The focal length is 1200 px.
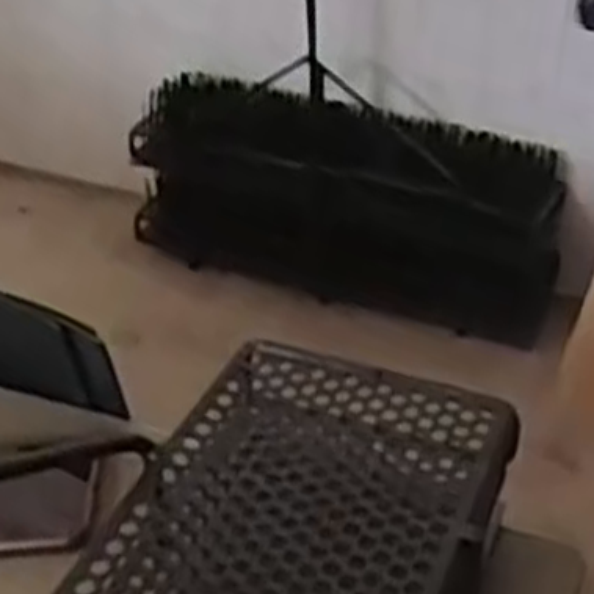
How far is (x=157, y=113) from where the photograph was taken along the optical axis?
177.6cm

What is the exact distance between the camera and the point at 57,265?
1832 millimetres

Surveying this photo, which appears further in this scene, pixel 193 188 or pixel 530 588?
pixel 193 188

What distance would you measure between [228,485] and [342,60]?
120.3 cm

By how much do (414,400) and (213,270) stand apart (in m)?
1.273

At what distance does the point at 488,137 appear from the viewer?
5.531 feet

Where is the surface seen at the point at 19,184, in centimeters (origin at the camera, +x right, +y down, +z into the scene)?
(-47.3, -19.3, 206.9)

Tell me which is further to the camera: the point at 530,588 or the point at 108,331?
the point at 108,331

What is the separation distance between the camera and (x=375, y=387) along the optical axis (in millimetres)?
594

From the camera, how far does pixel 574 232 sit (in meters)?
1.677

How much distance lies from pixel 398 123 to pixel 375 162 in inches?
7.11

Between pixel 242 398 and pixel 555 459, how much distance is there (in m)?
0.952

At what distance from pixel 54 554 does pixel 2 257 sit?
1.291 meters

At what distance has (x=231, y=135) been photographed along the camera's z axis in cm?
174.5

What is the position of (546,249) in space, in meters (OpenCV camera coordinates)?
(0.347, -0.066, 1.659)

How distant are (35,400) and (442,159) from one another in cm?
98.0

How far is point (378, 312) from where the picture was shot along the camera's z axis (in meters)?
1.778

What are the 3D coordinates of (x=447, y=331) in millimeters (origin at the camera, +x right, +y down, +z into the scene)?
(223, 51, 1773)

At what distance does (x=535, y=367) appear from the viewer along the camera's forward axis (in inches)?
66.28

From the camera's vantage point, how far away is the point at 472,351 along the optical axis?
168.3 cm
